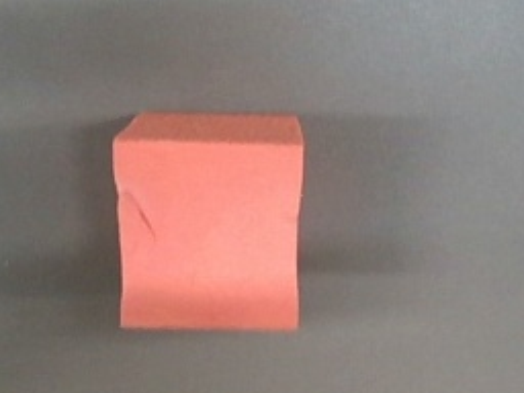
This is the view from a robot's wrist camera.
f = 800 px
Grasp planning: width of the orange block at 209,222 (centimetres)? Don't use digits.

six centimetres

